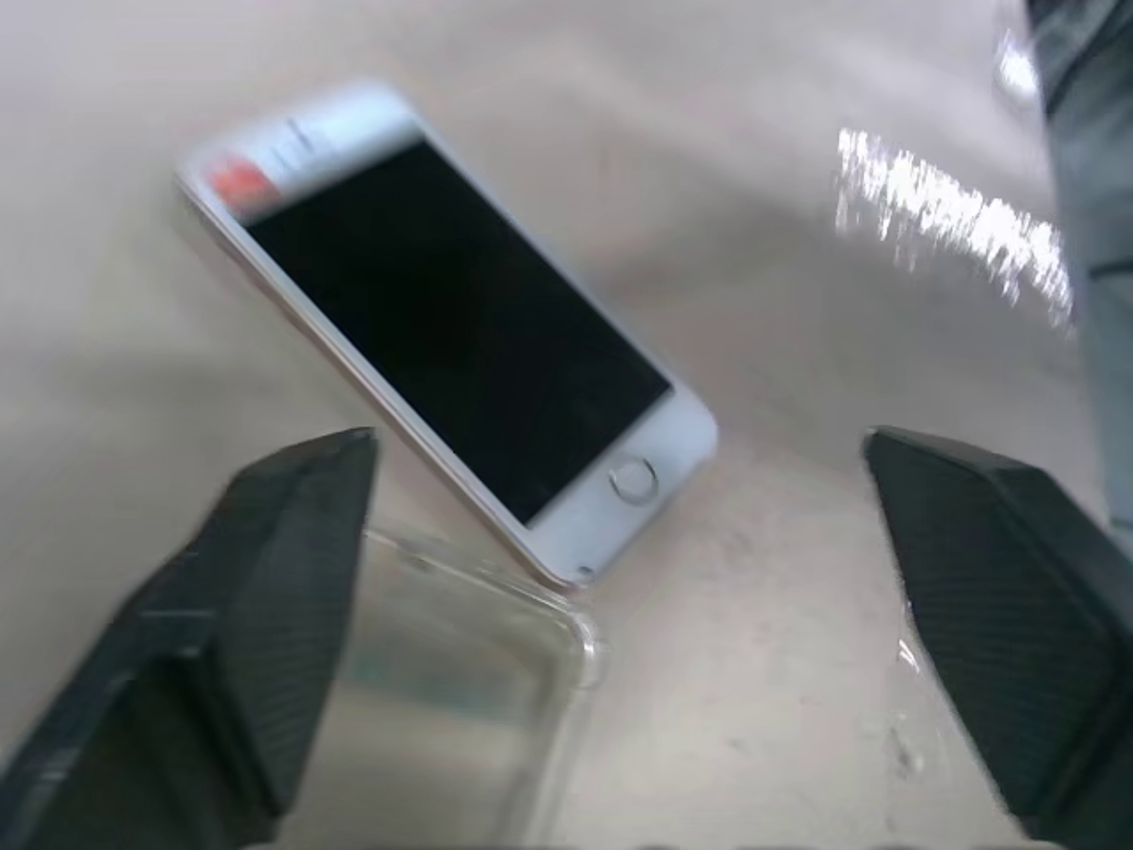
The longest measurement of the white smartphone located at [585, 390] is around 12.1 centimetres.
